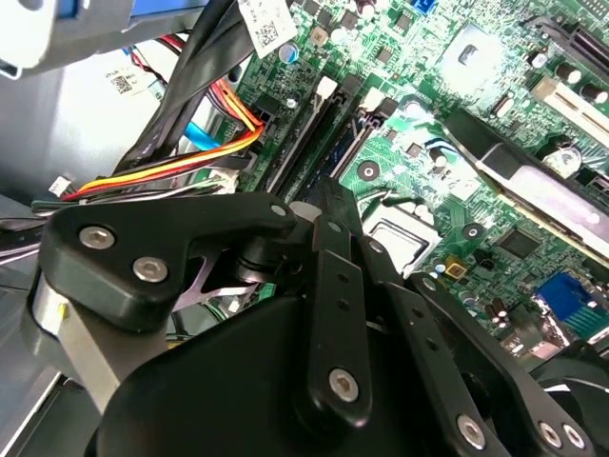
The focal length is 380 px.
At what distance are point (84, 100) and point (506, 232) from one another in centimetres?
25.4

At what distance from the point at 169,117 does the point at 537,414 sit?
0.14 m

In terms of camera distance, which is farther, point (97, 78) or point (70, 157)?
point (70, 157)

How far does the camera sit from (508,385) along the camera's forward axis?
88mm

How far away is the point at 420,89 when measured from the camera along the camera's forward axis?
0.18 metres

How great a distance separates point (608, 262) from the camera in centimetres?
14.4

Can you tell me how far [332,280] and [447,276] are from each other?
0.17m

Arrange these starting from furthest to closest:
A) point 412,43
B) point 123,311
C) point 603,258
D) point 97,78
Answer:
point 97,78
point 412,43
point 603,258
point 123,311

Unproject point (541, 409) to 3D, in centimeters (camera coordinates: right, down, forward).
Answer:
(5.3, 4.1, 8.3)

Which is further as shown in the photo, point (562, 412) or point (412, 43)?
point (412, 43)

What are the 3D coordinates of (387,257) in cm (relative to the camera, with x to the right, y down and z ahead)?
(2.9, 1.1, 13.1)

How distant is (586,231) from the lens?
0.14 m

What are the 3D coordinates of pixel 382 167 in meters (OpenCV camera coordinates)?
(0.042, -0.032, 0.203)

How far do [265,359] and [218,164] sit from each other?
10.9 centimetres

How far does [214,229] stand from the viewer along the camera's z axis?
0.306 feet

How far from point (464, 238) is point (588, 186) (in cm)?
6.7

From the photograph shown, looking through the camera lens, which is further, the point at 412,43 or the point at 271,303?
the point at 412,43

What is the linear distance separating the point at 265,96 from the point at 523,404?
158 mm

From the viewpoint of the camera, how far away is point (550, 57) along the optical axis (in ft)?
0.56

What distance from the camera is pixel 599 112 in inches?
6.68

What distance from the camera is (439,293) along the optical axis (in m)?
0.12

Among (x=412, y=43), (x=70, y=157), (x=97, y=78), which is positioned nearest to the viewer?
(x=412, y=43)

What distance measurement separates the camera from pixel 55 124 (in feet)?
0.70
